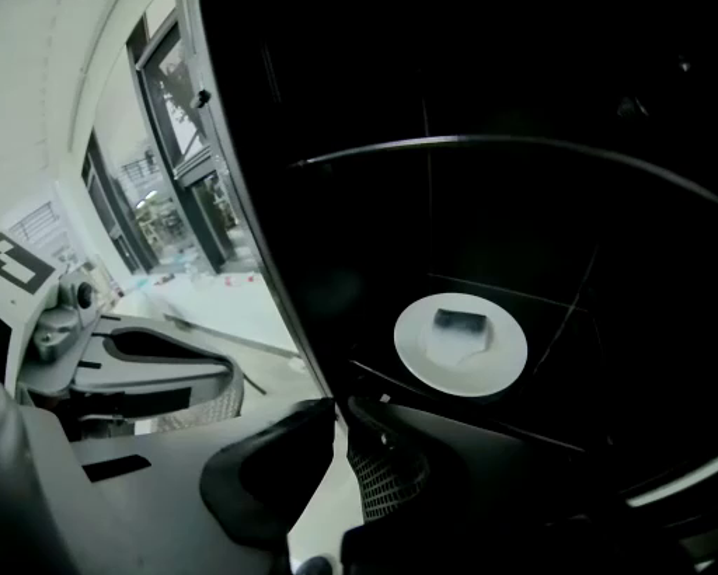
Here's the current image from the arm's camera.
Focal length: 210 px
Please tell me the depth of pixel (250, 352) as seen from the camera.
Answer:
It's roughly 1.131m from the lens.
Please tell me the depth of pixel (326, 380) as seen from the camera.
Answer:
It's roughly 0.234m from the lens.
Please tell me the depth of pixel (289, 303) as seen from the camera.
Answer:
It's roughly 0.170m from the lens.
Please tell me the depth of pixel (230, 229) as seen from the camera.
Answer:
It's roughly 1.237m from the lens.
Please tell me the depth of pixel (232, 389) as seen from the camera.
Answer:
It's roughly 0.127m from the lens.
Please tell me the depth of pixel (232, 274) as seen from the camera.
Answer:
It's roughly 1.160m from the lens.
